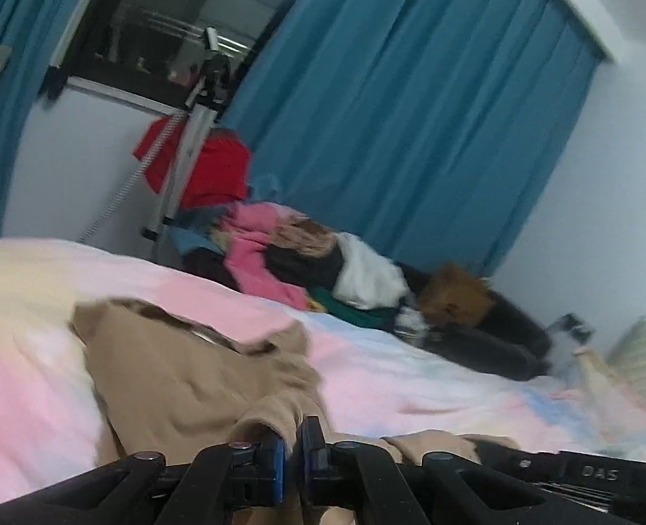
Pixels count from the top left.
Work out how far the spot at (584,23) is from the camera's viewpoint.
170.9 cm
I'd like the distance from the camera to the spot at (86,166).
144.4 cm
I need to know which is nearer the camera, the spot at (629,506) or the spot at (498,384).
The spot at (629,506)
